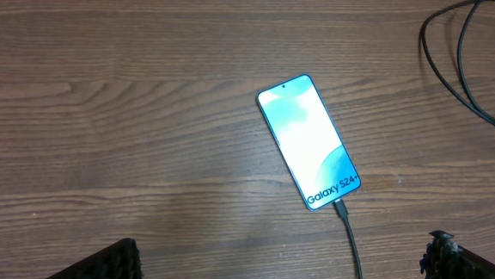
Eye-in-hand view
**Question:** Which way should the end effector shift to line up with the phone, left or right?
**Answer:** Right

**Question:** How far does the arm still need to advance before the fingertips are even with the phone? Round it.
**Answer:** About 25 cm

